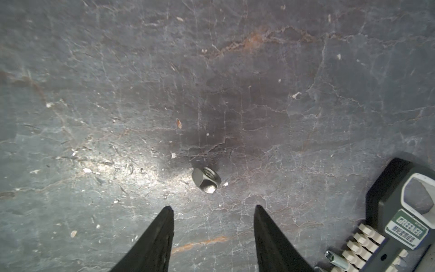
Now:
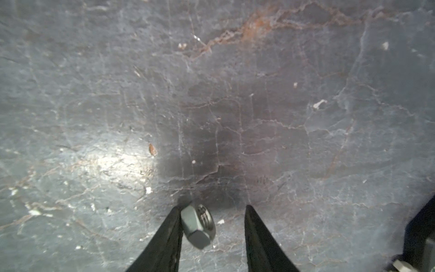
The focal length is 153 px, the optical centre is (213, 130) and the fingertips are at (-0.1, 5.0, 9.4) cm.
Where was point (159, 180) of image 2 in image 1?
[181, 147]
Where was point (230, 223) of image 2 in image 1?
[232, 186]
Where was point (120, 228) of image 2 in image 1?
[149, 186]
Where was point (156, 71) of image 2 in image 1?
[186, 67]
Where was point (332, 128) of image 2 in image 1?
[306, 113]
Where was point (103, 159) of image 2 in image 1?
[143, 130]
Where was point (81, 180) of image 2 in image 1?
[125, 145]
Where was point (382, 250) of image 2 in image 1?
[349, 215]
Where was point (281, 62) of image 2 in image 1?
[269, 64]
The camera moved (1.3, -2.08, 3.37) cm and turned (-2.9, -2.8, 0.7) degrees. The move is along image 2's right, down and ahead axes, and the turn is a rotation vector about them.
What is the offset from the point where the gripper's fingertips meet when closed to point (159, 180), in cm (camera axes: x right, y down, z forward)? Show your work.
Same point in image 1: (181, 147)
Lens distortion: small
Corrected for the turn = (181, 147) rotated by (2.9, 2.8, -0.7) degrees = (189, 139)
Shift in y = 139 - 180 = -41 px
Pixels from centre = 139 - 130 = 9 px
Depth = (focal length · move down - pixels from centre · move ahead) / shift = (153 · (-2.08) - 9 · 3.37) / (-41) = (-318.24 - 30.33) / (-41) = -348.57 / (-41) = 8.5 cm
Right of the camera ≈ -3.0 cm
Down from the camera ≈ 2.6 cm
From the fingertips = (right, down, depth) - fingertips = (-3.0, 2.6, 8.5) - (-0.1, 5.0, 9.4) = (-2.9, -2.4, -0.9) cm
Would closing now pinch that exact spot? no
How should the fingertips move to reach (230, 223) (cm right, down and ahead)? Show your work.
Same point in image 1: (232, 186)
Lens distortion: small
Corrected for the turn = (232, 186) rotated by (2.9, 2.8, -0.7) degrees = (240, 177)
Shift in y = 177 - 223 = -46 px
Pixels from centre = 177 - 130 = 47 px
Depth = (focal length · move down - pixels from centre · move ahead) / shift = (153 · (-2.08) - 47 · 3.37) / (-46) = (-318.24 - 158.39) / (-46) = -476.63 / (-46) = 10.4 cm
Right of the camera ≈ 1.1 cm
Down from the camera ≈ 6.0 cm
From the fingertips = (right, down, depth) - fingertips = (1.1, 6.0, 10.4) - (-0.1, 5.0, 9.4) = (1.2, 1.0, 1.0) cm
Would closing now pinch that exact spot? maybe
